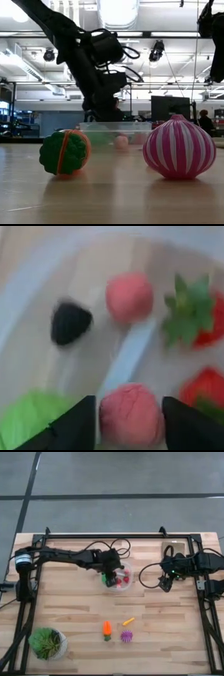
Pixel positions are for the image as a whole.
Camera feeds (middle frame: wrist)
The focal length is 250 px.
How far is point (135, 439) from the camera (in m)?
0.093
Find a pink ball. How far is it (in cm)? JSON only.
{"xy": [129, 414], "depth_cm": 9.4}
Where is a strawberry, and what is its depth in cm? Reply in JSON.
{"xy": [201, 314], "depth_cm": 12.2}
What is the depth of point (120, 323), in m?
0.153
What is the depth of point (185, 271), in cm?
16.0
